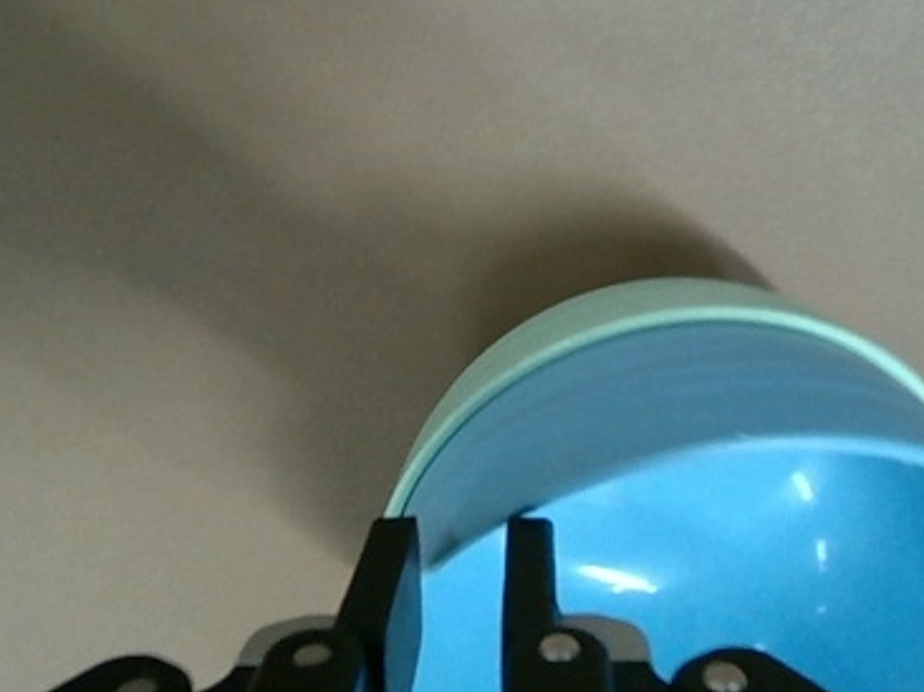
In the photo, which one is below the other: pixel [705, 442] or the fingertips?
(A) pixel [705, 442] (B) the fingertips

B

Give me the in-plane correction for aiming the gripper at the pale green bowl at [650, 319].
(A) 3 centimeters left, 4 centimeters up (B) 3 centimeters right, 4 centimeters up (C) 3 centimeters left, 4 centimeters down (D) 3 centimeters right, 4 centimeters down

B

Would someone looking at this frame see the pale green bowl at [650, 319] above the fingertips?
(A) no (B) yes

B

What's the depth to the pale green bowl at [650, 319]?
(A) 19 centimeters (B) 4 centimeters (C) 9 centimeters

A

